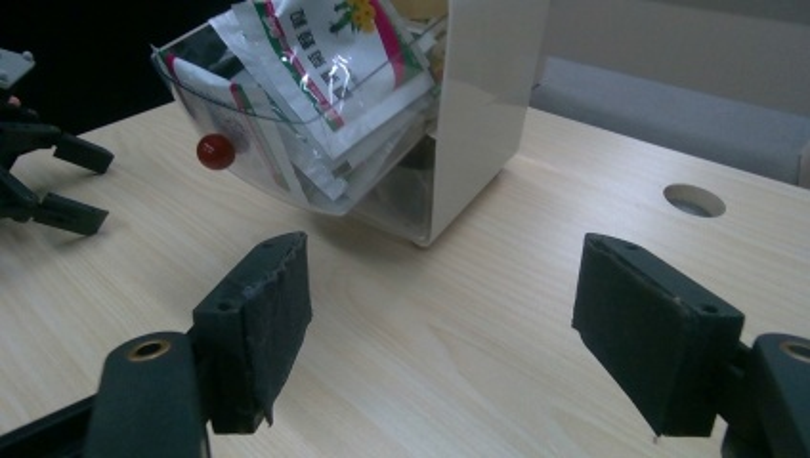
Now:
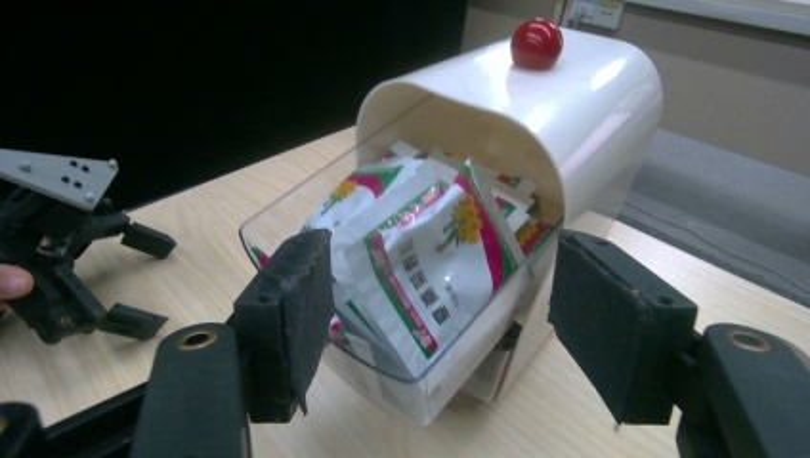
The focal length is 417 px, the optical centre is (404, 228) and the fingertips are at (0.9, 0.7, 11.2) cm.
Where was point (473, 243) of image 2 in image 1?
[369, 32]
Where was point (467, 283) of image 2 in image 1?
[366, 70]
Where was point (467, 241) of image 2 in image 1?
[362, 29]
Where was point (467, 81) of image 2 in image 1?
out of view
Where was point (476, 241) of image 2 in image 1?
[372, 30]
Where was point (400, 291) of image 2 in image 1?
[298, 65]
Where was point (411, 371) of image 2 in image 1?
[317, 139]
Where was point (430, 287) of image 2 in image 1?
[330, 68]
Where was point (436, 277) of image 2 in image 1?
[334, 59]
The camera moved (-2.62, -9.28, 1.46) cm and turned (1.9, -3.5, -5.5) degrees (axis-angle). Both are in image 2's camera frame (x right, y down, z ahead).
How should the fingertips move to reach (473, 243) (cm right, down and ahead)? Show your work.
Same point in image 1: (369, 32)
Lens distortion: small
Corrected for the turn = (369, 32) rotated by (-1.9, 3.5, 5.5) degrees = (413, 48)
Disparity in y = 48 − 243 = -195 px
Pixels from centre = 48 − 228 = -180 px
Depth = (focal length × move down − pixels from centre × move ahead) ÷ disparity = (417 × (-9.28) − (-180) × 1.46) ÷ (-195) = (-3869.76 − (-262.8)) ÷ (-195) = -3606.96 ÷ (-195) = 18.5 cm
Right of the camera = (x − centre x) × depth ÷ focal length = (473 − 404) × 18.5 ÷ 417 = 3.1 cm
Down from the camera = (y − centre y) × depth ÷ focal length = (243 − 228) × 18.5 ÷ 417 = 0.7 cm
Offset = (right, down, depth) − fingertips = (3.1, 0.7, 18.5) − (0.9, 0.7, 11.2) = (2.2, 0.0, 7.3) cm
Is that point where the fingertips would close? no
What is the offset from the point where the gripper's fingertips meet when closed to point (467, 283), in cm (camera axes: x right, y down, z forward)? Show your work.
Same point in image 1: (366, 70)
Lens distortion: small
Corrected for the turn = (366, 70) rotated by (-1.9, 3.5, 5.5) degrees = (406, 84)
Disparity in y = 84 − 283 = -199 px
Pixels from centre = 84 − 228 = -144 px
Depth = (focal length × move down − pixels from centre × move ahead) ÷ disparity = (417 × (-9.28) − (-144) × 1.46) ÷ (-199) = (-3869.76 − (-210.24)) ÷ (-199) = -3659.52 ÷ (-199) = 18.4 cm
Right of the camera = (x − centre x) × depth ÷ focal length = (467 − 404) × 18.4 ÷ 417 = 2.8 cm
Down from the camera = (y − centre y) × depth ÷ focal length = (283 − 228) × 18.4 ÷ 417 = 2.4 cm
Offset = (right, down, depth) − fingertips = (2.8, 2.4, 18.4) − (0.9, 0.7, 11.2) = (1.9, 1.7, 7.2) cm
Is that point where the fingertips would close? no
